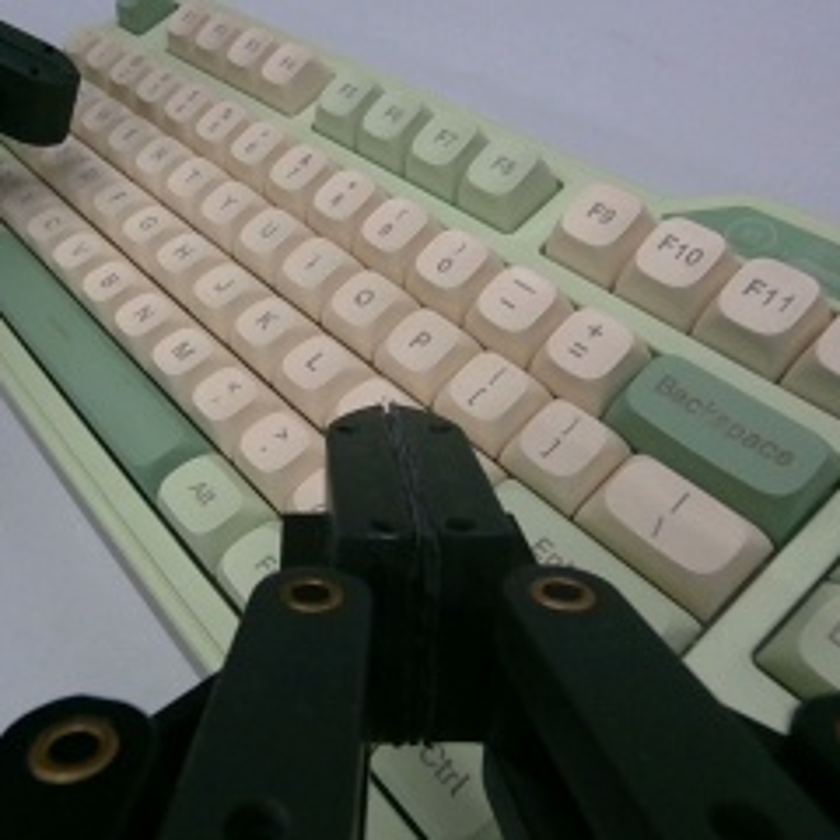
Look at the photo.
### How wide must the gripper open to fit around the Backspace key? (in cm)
1.8

